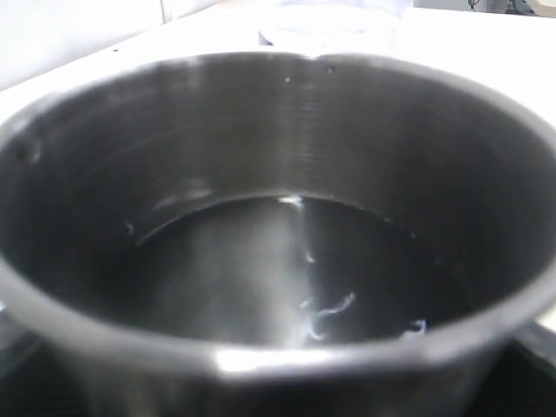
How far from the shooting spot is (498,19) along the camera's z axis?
70.6 cm

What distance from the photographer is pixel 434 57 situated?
21.52 inches

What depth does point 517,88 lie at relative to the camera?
456 mm

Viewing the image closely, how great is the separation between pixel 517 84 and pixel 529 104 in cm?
5.2

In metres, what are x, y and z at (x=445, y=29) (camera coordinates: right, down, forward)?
(0.259, -0.244, 0.659)

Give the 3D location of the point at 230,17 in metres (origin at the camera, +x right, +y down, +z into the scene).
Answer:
(-0.078, -0.295, 0.740)

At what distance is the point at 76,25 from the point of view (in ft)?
1.819

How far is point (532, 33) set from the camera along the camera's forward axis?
0.634 metres

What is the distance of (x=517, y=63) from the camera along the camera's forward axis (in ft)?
1.706

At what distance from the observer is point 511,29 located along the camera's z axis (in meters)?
0.654

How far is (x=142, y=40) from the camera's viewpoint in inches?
24.69

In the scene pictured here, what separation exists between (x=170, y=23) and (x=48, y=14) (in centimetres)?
23.0

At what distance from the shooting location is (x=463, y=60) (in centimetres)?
53.5

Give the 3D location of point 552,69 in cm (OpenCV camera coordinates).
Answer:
(32.2, -14.0, 50.4)

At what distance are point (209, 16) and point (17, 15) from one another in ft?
1.113
